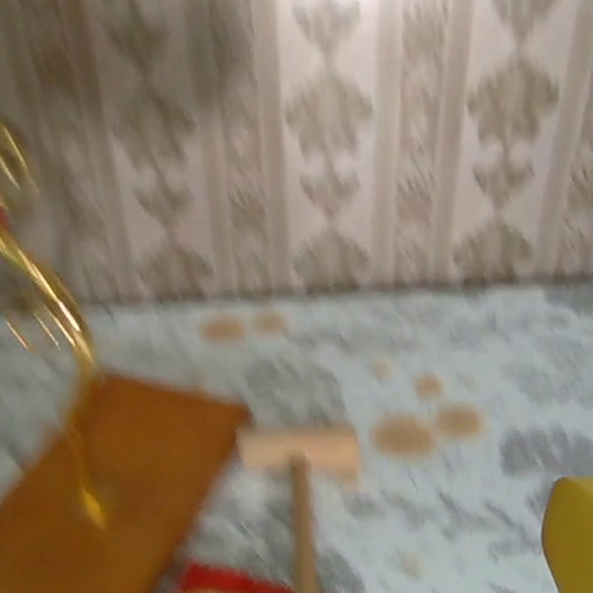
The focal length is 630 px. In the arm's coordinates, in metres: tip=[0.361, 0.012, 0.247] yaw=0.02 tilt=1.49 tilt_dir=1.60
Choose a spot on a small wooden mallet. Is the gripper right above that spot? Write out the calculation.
Small wooden mallet: at (299, 454)
Going straight down, the gripper lands: below the image
Error right in the image ≈ 0.023 m
Error up in the image ≈ 0.215 m
Image right, in the arm's axes = (cos(yaw), sin(yaw)) = (cos(0.02), sin(0.02)) = (1.000, 0.020)
Image up, in the arm's axes = (-sin(yaw), cos(yaw)) = (-0.020, 1.000)
Move = error right × image right + error up × image up = 0.023 × (1.000, 0.020) + 0.215 × (-0.020, 1.000) = (0.019, 0.215) m
Goal = tip + move = (0.361, 0.012) + (0.019, 0.215) = (0.380, 0.227) m
Length of the move = √(0.019² + 0.215²) = 0.216 m
Lined up (within 0.02 m)? 0.216 ≥ 0.02, so no
